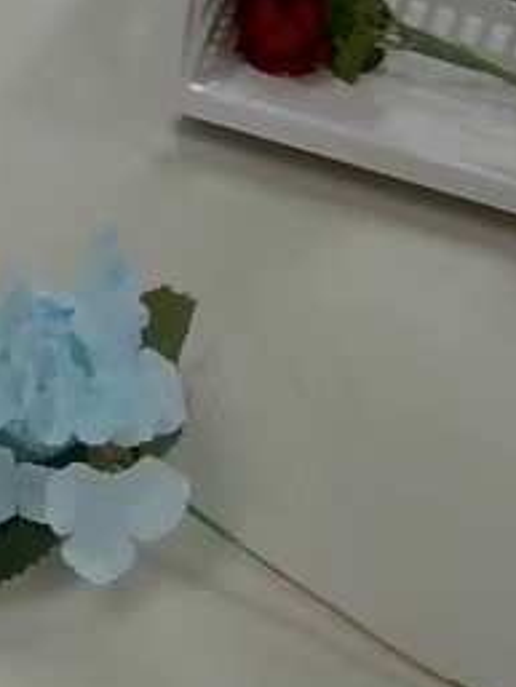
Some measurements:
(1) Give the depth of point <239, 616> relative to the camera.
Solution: About 48.2 cm
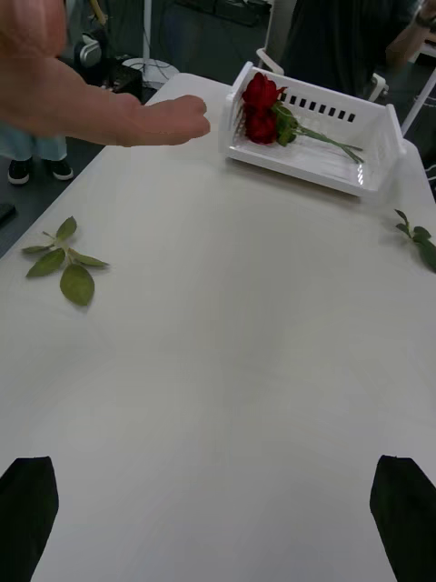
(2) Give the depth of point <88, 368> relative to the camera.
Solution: About 41.5 cm
